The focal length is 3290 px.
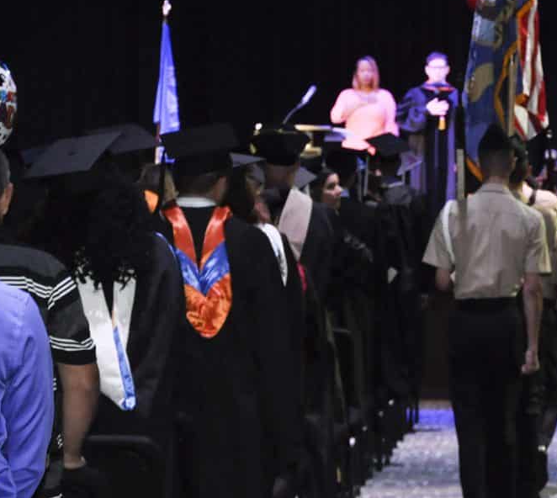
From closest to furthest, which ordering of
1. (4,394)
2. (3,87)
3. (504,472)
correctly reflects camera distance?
(4,394)
(3,87)
(504,472)

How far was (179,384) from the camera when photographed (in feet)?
32.2

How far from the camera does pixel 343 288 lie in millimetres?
15126

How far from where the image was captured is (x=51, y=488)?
6.39 meters

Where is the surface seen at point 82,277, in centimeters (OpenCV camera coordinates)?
(-47, 7, 786)

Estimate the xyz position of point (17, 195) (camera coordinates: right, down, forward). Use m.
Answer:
(-0.64, -0.13, 8.03)

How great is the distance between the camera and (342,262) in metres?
14.9

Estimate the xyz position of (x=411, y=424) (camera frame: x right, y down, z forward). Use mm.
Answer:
(837, 1101, 20713)

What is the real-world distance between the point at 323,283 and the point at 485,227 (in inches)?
39.6

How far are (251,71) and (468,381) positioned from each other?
20788 mm

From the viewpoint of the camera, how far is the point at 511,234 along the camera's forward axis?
12.9 meters

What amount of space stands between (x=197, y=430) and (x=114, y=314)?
5.81ft

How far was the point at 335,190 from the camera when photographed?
629 inches

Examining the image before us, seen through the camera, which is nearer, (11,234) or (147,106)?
(11,234)

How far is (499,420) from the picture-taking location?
42.6 ft

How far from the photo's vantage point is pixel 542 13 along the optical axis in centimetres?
3253

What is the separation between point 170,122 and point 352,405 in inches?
344

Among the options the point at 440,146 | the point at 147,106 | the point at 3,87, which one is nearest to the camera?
the point at 3,87

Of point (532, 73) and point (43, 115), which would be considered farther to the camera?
point (43, 115)

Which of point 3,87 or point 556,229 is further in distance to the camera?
point 556,229

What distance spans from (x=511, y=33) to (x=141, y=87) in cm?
1730

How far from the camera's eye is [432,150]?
2712cm

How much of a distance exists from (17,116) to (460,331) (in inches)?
714
